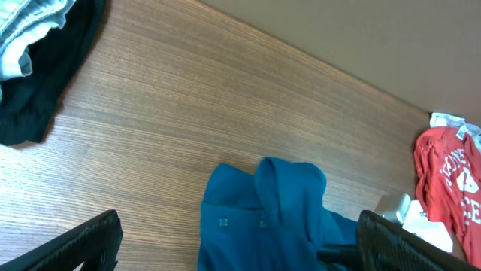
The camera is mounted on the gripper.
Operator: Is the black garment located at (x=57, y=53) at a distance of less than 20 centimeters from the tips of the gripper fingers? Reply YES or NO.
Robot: NO
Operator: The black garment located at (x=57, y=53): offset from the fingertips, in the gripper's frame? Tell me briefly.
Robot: You'd move 8.4 inches left, 1.4 inches up and 8.8 inches forward.
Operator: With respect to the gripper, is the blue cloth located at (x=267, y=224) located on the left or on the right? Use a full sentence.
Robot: Measured against the claw, the blue cloth located at (x=267, y=224) lies right.
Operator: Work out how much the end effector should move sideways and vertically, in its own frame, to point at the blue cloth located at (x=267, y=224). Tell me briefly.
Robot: You'd move 1.6 inches right and 7.9 inches down.
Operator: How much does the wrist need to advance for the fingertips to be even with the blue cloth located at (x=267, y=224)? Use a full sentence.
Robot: Only counting the approach direction, the blue cloth located at (x=267, y=224) is forward of the fingertip plane by 7.5 inches.
